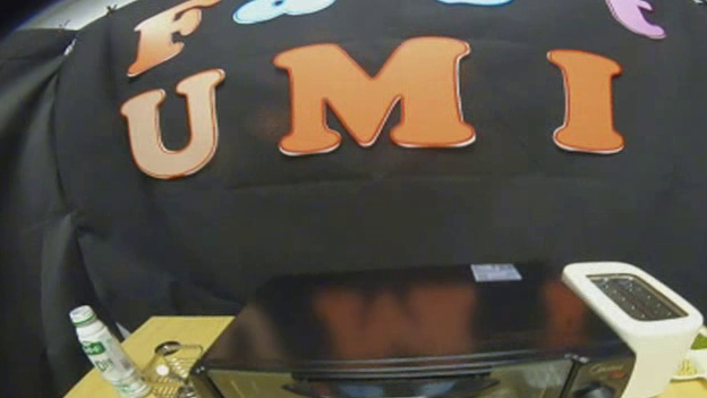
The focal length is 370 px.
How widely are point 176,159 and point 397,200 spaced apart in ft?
1.73

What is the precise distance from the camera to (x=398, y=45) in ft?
2.23

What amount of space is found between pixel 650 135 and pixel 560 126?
0.732 ft

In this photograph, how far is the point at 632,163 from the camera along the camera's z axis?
619 millimetres

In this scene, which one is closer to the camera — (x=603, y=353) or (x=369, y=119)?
(x=603, y=353)

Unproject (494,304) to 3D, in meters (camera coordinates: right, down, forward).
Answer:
(0.145, 0.121, 0.346)

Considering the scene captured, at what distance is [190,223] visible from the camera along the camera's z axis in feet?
2.72

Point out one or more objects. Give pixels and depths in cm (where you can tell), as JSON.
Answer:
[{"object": "white pop-up toaster", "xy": [645, 324], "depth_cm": 29.9}, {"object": "small clear container", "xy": [180, 381]}, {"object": "dark control knob", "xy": [590, 394], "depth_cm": 21.3}, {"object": "curved handle", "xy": [390, 391], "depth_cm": 23.9}, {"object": "white bottle", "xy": [108, 355], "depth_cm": 45.1}]

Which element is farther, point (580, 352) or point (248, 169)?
point (248, 169)

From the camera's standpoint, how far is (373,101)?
706mm

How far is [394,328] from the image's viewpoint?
0.32m

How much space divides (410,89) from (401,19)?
0.18m

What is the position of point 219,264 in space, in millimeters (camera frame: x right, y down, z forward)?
(-322, 161, 831)

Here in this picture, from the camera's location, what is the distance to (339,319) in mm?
351

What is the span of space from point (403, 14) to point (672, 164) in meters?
0.67

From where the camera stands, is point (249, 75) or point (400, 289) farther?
point (249, 75)

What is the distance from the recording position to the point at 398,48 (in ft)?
2.23

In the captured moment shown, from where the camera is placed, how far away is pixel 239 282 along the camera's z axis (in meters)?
0.83
